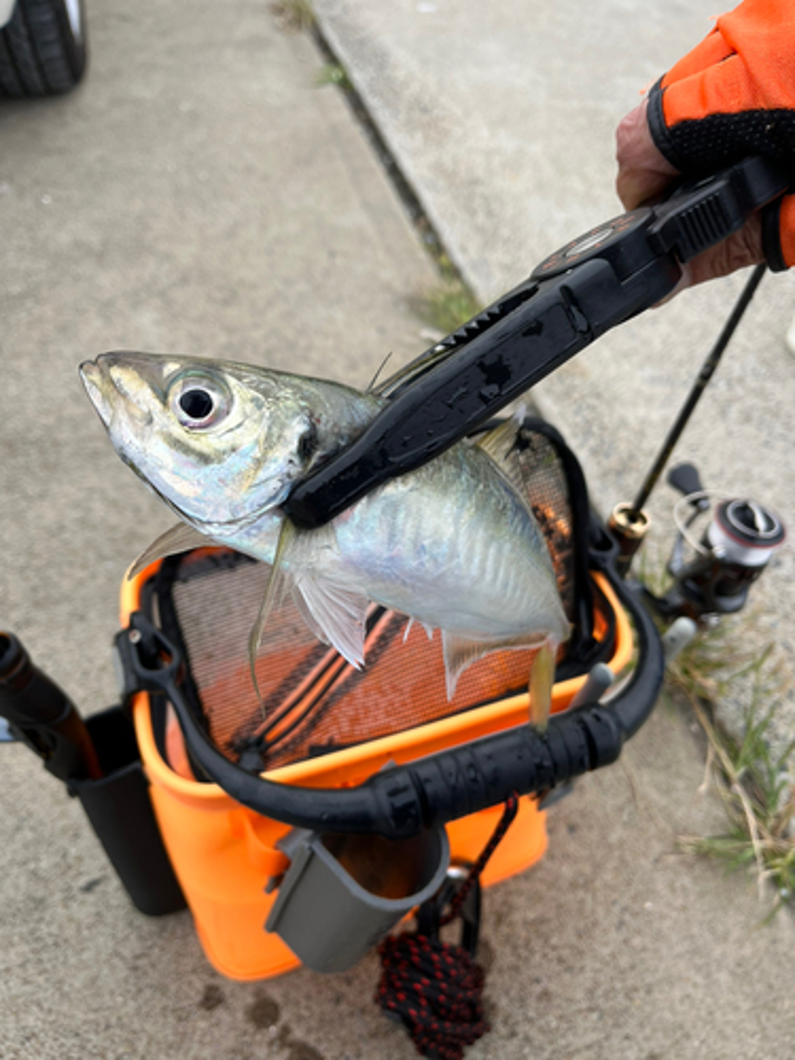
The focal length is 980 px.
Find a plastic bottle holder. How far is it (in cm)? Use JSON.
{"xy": [350, 891], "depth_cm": 40.3}
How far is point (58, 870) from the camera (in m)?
0.543
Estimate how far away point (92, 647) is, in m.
0.640
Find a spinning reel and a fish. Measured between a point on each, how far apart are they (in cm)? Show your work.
Spinning reel: at (715, 550), depth ≈ 60.6 cm
Fish: at (365, 548), depth ≈ 34.3 cm
Difference across the image ≈ 20.9 cm
Depth difference = 60.6 − 34.3 = 26.3 cm
Distance = √(difference across the image² + depth difference²) = √(20.9² + 26.3²) = 33.6 cm
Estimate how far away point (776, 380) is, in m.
0.871
